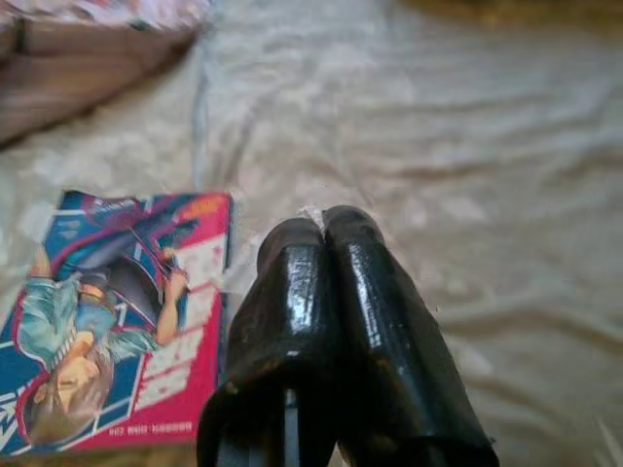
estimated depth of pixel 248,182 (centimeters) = 36.9
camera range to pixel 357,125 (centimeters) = 42.3
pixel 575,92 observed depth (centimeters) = 44.1
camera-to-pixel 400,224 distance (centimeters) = 33.0
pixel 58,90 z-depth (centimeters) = 42.8
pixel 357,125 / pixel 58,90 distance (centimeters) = 33.0
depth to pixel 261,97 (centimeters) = 46.3
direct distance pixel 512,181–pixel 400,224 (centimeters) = 11.8
